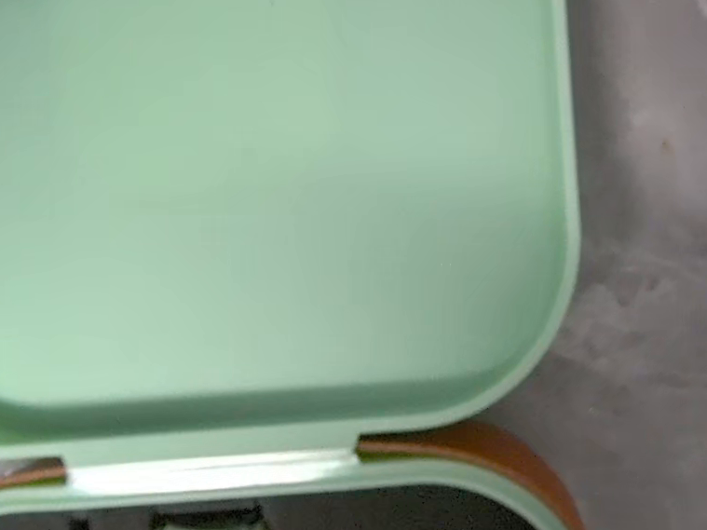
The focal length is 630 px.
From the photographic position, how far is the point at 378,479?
0.285 feet

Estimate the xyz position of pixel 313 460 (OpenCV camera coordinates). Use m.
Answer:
(-0.005, 0.026, 0.089)

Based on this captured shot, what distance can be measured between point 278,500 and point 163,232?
0.041 meters

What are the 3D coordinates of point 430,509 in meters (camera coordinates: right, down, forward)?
(0.012, 0.035, 0.093)

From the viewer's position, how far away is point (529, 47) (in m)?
0.095

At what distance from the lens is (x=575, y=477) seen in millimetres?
100

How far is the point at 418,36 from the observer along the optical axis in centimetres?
9.7

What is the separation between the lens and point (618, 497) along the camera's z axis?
99 millimetres

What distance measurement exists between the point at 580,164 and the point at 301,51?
45 mm

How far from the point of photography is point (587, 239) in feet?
0.320

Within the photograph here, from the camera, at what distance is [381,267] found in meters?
0.095

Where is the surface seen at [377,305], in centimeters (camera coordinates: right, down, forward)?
(0.4, 0.6, 9.5)

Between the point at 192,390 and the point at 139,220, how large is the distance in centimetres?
2.5

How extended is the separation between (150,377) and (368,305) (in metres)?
0.035

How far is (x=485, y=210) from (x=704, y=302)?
0.129ft

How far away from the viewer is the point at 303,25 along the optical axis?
0.322ft

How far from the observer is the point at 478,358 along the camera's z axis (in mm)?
95

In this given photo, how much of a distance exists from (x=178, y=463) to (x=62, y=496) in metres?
0.017
